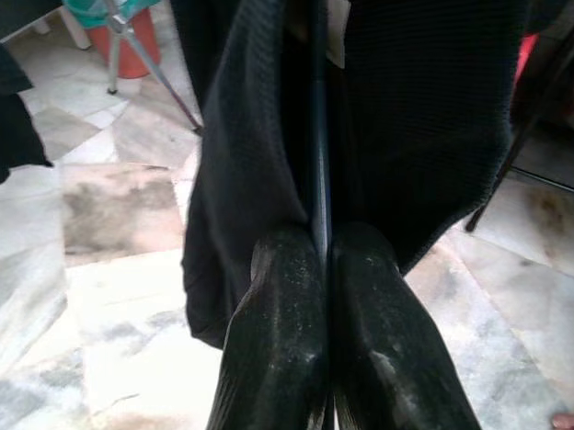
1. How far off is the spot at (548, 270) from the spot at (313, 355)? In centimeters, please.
Measured point to point, the spot at (313, 355) and the spot at (548, 270) are 108.6 centimeters apart.
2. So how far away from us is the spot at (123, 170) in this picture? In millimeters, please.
The depth of the spot at (123, 170) is 1036 millimeters.
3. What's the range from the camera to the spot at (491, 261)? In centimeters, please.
The spot at (491, 261) sits 93.4 centimeters from the camera.
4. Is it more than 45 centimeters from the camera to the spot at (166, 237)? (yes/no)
yes
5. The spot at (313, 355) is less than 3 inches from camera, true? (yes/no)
yes
